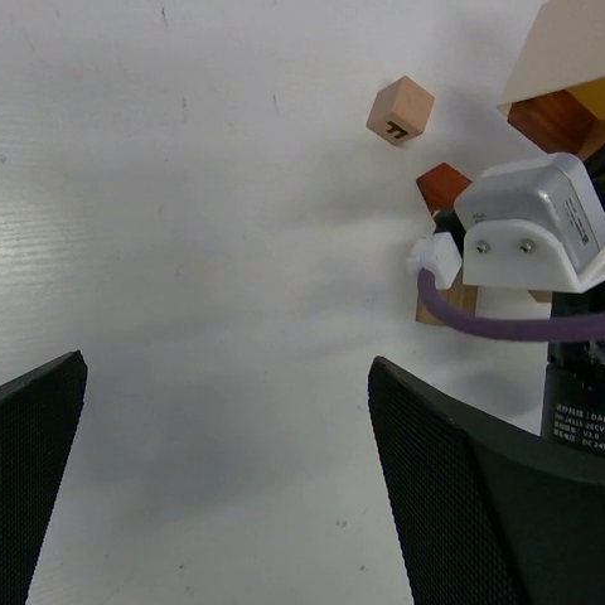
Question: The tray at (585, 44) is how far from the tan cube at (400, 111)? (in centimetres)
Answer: About 10.6 centimetres.

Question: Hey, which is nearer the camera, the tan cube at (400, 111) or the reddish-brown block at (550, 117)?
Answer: The closer one is the reddish-brown block.

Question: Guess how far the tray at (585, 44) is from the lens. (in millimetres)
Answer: Maybe 255 millimetres.

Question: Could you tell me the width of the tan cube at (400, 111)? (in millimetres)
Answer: Just about 42 millimetres.

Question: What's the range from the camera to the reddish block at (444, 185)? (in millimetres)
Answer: 359 millimetres, roughly.

